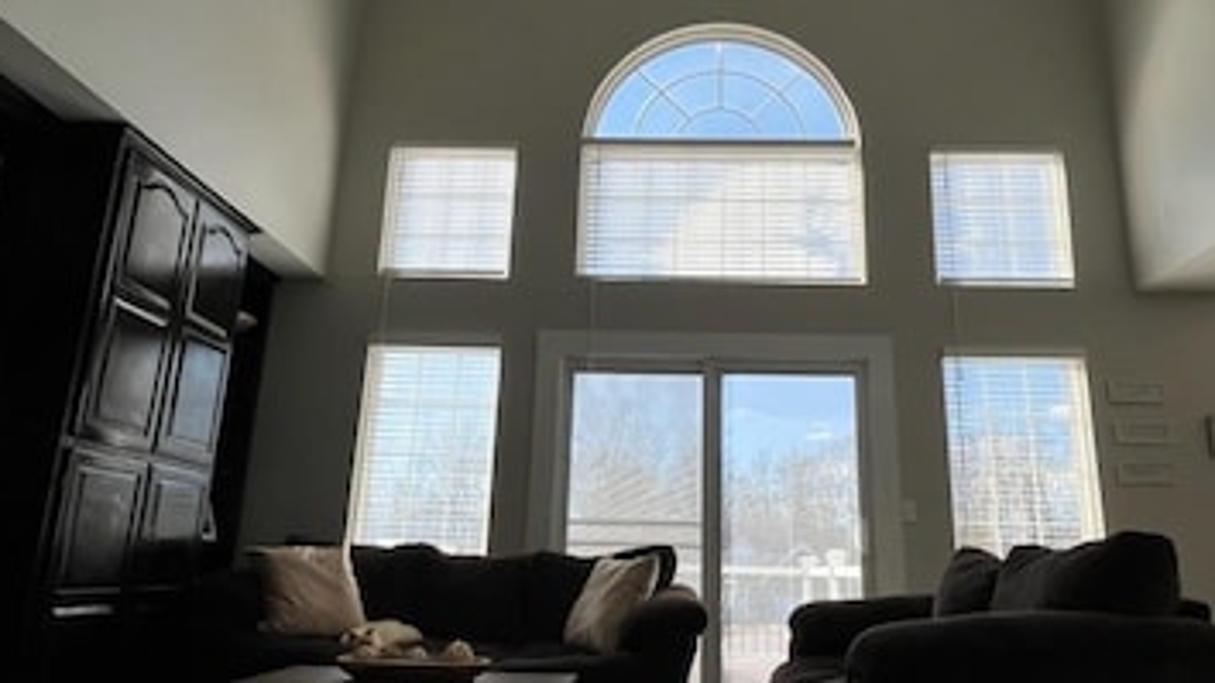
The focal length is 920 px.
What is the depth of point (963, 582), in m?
2.88
